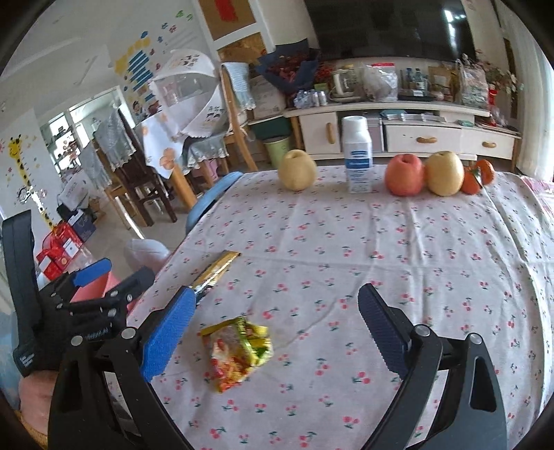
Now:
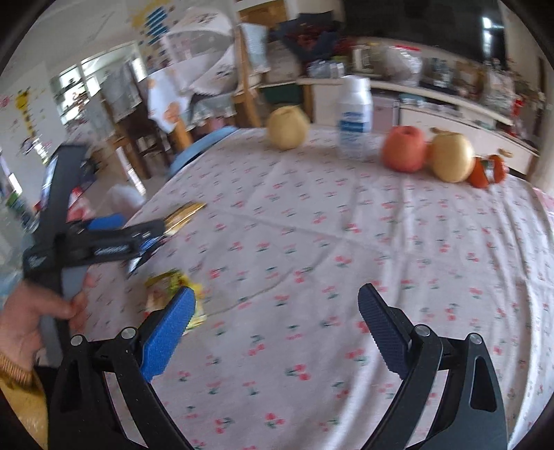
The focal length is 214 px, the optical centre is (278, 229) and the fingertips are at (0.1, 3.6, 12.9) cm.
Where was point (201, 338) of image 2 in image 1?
[271, 371]
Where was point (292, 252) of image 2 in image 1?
[332, 285]
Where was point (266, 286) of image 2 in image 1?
[318, 316]
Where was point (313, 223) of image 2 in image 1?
[343, 256]
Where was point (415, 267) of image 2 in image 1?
[432, 276]
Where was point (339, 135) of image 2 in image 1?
[346, 172]
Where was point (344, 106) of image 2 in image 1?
[349, 145]
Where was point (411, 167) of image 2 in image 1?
[413, 191]
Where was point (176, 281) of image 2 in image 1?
[242, 328]
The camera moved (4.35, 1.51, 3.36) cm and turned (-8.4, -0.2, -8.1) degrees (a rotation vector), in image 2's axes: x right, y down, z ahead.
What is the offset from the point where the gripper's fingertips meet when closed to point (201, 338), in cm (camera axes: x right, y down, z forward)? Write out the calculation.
In image 1: (271, 371)
Lens distortion: too large to triangulate
Depth by eye ≈ 16.3 cm
Right of the camera ≈ -6.9 cm
Down from the camera ≈ 9.7 cm
From the fingertips = (right, down, depth) − fingertips = (-6.9, 9.7, 16.3) − (0.1, 3.6, 12.9) = (-7.0, 6.1, 3.4) cm
Is that point where the fingertips would close? no
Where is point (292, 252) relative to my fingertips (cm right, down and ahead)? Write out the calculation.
In image 1: (332, 285)
Lens distortion: too large to triangulate
Depth by eye ≈ 21.5 cm
Right of the camera = (x − centre x) × depth ÷ focal length = (292 − 278) × 21.5 ÷ 214 = 1.4 cm
Down from the camera = (y − centre y) × depth ÷ focal length = (252 − 229) × 21.5 ÷ 214 = 2.3 cm
From the fingertips = (right, down, depth) − fingertips = (1.4, 2.3, 21.5) − (0.1, 3.6, 12.9) = (1.3, -1.3, 8.6) cm
Is that point where the fingertips would close? no
